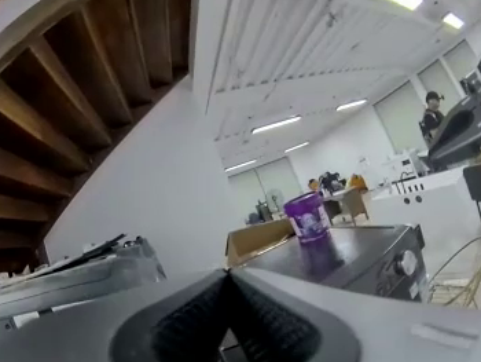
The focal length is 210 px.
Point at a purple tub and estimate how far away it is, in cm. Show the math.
Location: (305, 212)
Opposite edges: (292, 225), (324, 212)
Apparent size = √((324 - 292)² + (225 - 212)²) = 35 px
Physical size ≈ 13.7 cm
Depth = focal length × physical size / apparent size = 210 × 13.7 / 35 = 82.2 cm
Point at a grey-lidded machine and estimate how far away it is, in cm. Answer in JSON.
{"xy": [116, 266], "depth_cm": 50.5}
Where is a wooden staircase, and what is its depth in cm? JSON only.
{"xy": [76, 70], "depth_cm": 97.1}
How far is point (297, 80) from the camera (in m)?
2.996
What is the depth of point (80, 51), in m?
0.869
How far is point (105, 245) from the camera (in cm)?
62.2
